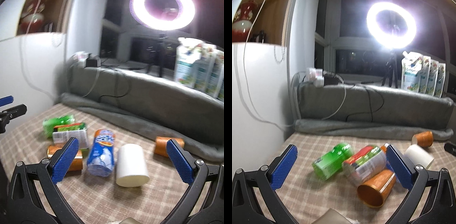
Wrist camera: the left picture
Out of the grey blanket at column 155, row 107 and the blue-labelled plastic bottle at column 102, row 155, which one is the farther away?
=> The grey blanket
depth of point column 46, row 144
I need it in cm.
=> 29.2 centimetres
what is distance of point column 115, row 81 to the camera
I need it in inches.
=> 15.6 inches
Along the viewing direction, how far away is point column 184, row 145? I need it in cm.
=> 28.2 centimetres
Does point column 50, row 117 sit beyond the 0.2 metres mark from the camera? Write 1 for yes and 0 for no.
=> 1
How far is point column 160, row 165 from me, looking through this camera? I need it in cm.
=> 26.0 centimetres
